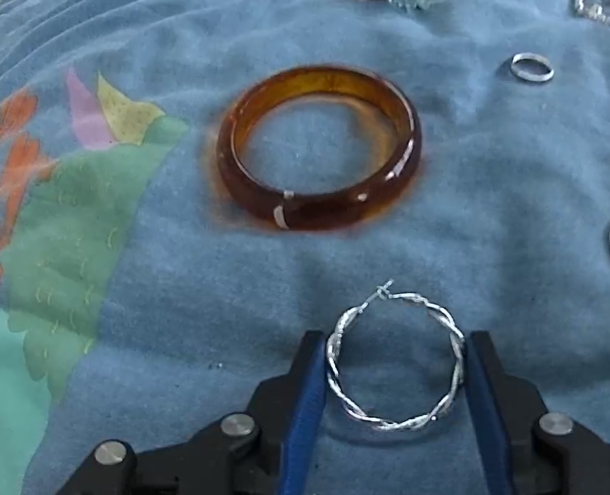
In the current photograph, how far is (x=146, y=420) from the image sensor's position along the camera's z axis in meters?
0.118

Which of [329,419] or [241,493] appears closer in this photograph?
[241,493]

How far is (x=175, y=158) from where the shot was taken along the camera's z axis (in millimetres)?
167

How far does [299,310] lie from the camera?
13.0 cm

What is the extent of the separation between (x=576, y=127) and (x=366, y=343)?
12.1cm

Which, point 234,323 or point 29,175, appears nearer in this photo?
point 234,323

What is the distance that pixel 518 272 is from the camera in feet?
0.403

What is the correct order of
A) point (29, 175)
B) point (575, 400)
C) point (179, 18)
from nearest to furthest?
point (575, 400), point (29, 175), point (179, 18)

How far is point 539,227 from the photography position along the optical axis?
12.8 cm

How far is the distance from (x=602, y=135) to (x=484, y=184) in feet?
0.200

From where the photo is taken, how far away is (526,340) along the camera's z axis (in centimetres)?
11.3

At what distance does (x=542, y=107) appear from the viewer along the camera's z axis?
6.06 inches

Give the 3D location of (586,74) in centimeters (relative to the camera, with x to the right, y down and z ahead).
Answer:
(12.8, -8.2, 16.1)

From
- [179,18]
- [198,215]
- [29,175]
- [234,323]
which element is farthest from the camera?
[179,18]

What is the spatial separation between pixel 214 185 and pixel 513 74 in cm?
13.6

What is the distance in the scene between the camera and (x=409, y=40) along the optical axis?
0.183m

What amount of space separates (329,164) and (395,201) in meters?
0.028

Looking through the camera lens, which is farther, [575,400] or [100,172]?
[100,172]

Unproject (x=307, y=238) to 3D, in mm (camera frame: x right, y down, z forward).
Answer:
(1, -3, 141)

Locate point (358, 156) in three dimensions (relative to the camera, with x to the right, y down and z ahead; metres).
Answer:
(0.019, -0.033, 0.155)

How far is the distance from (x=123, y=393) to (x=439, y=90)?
164 mm

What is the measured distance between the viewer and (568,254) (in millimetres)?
121

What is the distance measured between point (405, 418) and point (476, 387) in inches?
0.93
